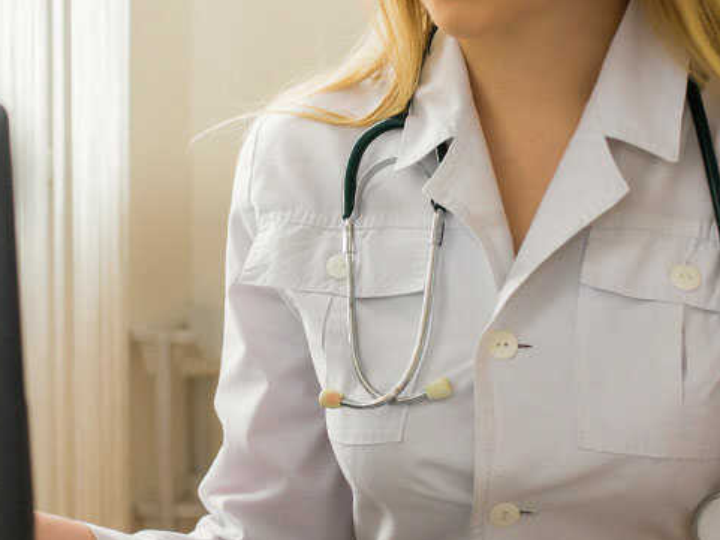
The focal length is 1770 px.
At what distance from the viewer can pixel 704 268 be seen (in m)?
1.30

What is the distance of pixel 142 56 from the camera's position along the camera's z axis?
2.93m

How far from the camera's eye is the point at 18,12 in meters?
2.51

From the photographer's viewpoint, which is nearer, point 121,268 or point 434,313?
point 434,313

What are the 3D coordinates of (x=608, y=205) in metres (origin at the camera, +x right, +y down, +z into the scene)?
(0.18, -0.05, 1.29)

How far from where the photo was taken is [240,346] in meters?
1.39

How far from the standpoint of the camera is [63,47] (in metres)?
2.66

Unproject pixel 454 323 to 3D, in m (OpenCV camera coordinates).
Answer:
(0.07, 0.04, 1.33)

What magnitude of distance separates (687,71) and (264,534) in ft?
1.57

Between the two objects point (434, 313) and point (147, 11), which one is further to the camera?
point (147, 11)

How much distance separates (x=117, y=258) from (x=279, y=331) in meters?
1.50

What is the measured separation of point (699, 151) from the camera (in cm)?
134

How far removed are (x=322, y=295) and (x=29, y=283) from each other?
1259 mm

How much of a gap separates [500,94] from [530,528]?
1.13 feet

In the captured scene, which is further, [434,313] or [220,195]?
[220,195]

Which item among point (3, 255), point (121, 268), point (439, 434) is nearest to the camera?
point (3, 255)

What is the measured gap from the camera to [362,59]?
1.51m

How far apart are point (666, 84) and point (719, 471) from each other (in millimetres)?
289

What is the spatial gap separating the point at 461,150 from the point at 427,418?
21cm

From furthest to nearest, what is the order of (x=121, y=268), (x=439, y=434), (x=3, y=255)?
(x=121, y=268) > (x=439, y=434) > (x=3, y=255)

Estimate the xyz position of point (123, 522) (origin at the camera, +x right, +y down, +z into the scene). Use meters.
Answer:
(-0.39, 0.42, 2.96)

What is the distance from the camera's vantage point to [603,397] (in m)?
1.28

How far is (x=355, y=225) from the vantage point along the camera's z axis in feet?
4.53
